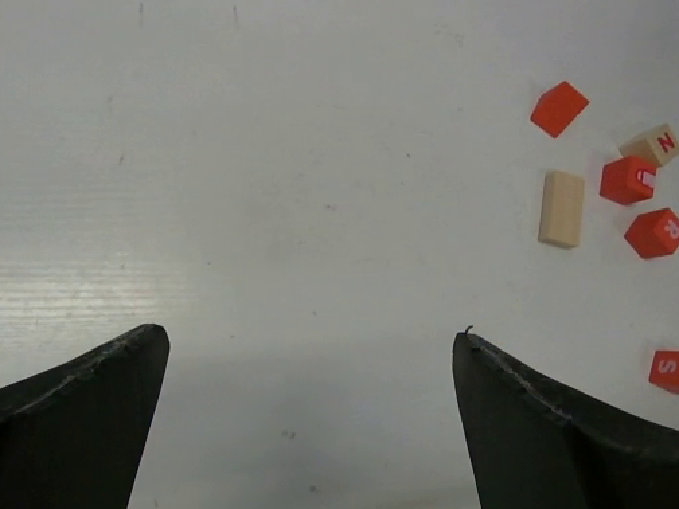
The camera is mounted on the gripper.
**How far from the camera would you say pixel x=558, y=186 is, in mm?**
437

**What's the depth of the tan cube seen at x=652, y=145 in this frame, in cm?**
45.3

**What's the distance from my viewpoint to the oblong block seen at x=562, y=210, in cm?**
43.4

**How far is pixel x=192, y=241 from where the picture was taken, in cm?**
34.7

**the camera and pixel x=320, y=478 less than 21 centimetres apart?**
No

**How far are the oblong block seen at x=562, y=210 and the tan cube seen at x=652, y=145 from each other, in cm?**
10.2

